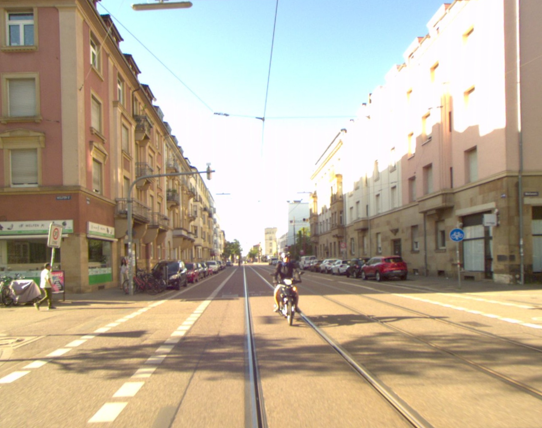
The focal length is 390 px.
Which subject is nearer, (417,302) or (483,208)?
(417,302)

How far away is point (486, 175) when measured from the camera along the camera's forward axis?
20.6 metres

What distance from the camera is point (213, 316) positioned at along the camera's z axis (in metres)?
11.1

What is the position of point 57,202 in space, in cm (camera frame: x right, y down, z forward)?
(-1000, -52, 1747)

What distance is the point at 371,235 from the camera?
3809cm

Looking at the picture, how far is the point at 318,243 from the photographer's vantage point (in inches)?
2572

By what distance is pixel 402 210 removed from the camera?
30949 mm

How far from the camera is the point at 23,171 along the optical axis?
1775cm

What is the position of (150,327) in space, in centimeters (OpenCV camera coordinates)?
(-307, 287, 929)

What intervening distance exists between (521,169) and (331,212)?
32.9m

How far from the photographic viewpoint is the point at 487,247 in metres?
20.7

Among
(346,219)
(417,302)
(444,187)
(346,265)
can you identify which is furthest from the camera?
(346,219)

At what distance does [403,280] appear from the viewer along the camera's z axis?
2430cm

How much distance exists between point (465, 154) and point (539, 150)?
3739 millimetres

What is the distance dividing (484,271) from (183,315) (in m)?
16.7

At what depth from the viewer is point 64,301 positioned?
14725mm

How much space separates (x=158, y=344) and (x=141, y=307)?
6635mm

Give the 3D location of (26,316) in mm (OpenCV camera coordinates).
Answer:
(-8050, 3353, 11770)

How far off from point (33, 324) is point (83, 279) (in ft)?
24.7

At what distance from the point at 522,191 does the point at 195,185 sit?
49.3 meters

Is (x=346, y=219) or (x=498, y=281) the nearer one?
(x=498, y=281)

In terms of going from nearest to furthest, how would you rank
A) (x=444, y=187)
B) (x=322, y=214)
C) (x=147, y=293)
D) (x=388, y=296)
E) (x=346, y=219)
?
(x=388, y=296) → (x=147, y=293) → (x=444, y=187) → (x=346, y=219) → (x=322, y=214)

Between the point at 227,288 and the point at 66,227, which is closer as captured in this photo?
the point at 66,227
